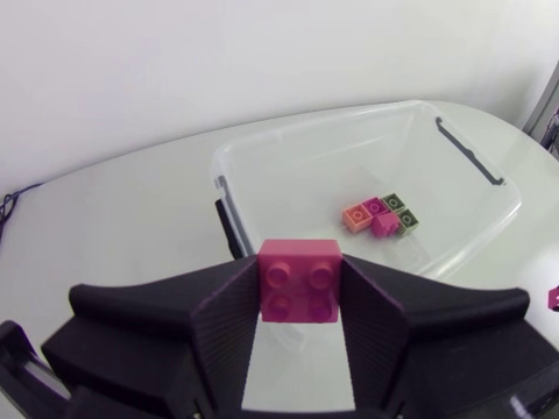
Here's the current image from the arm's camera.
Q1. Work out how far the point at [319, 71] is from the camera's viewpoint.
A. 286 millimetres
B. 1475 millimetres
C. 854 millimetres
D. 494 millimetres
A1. D. 494 millimetres

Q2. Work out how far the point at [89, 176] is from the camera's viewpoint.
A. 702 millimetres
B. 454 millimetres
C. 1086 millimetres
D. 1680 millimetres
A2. B. 454 millimetres

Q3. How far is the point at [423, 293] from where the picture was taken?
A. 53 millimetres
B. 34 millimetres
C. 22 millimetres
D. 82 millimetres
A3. A. 53 millimetres

